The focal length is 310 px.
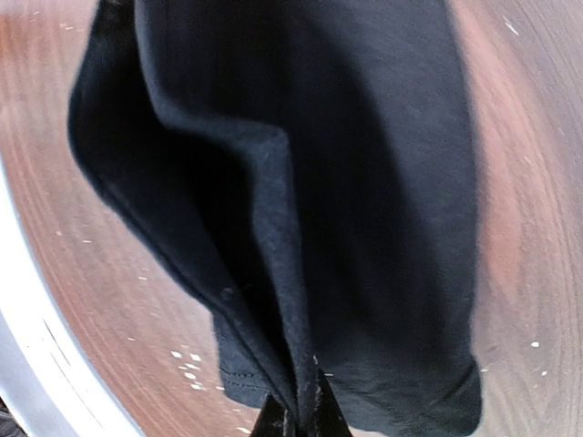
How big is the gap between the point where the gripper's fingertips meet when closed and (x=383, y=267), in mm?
51

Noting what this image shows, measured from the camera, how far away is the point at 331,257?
11.4 cm

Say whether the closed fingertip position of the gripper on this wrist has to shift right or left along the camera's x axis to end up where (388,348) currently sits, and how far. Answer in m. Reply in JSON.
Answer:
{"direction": "right", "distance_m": 0.037}

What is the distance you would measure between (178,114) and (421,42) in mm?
92

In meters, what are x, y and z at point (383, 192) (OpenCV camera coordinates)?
(0.031, -0.008, 0.106)

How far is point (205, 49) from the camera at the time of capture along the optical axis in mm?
106

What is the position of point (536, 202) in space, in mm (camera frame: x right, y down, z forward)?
(90, -5, 91)

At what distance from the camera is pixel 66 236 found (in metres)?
0.161

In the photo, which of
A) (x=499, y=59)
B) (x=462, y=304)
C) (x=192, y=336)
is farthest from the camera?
(x=192, y=336)

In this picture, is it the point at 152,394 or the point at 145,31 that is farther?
the point at 152,394

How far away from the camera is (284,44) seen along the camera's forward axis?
103 mm

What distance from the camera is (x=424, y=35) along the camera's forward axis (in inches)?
3.54

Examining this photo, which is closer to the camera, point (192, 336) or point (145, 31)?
point (145, 31)

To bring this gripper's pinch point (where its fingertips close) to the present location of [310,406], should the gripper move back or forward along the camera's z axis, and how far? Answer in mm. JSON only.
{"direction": "back", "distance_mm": 24}

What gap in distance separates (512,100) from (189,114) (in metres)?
0.119

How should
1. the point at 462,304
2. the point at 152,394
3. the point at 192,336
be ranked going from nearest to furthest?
the point at 462,304, the point at 192,336, the point at 152,394

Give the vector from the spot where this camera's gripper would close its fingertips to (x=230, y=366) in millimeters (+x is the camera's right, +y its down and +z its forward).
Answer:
(-35, 22, 50)

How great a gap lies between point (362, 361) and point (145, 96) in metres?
0.142

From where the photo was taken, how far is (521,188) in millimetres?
92

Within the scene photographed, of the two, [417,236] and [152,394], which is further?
[152,394]

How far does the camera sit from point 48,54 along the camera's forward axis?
0.460 feet

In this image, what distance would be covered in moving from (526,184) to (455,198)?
0.030m

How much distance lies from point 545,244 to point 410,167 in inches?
2.52

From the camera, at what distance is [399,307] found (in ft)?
0.365

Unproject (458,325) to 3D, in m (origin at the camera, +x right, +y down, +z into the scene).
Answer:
(0.065, 0.044, 0.107)

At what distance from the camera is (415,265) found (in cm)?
10.7

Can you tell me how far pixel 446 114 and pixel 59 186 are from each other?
21.0cm
